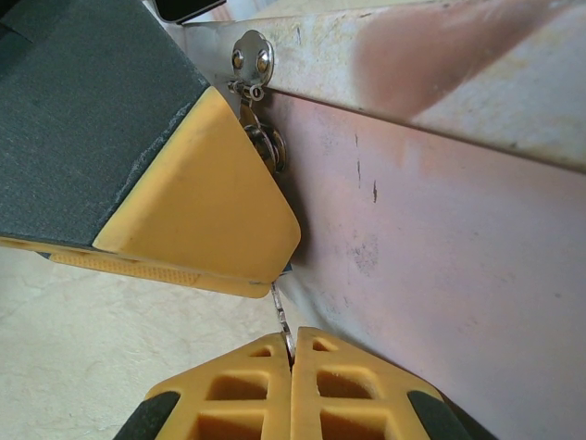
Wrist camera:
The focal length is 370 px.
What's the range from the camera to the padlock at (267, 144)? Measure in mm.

roughly 91 millimetres

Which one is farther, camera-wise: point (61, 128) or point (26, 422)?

point (26, 422)

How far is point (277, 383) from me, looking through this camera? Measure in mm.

roughly 68 millimetres

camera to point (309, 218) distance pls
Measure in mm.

roughly 88 millimetres

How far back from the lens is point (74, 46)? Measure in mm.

roughly 69 millimetres

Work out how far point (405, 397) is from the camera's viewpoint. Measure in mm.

roughly 62 millimetres

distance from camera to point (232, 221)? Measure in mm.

roughly 78 millimetres

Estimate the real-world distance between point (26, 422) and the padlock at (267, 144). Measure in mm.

roughly 258 millimetres

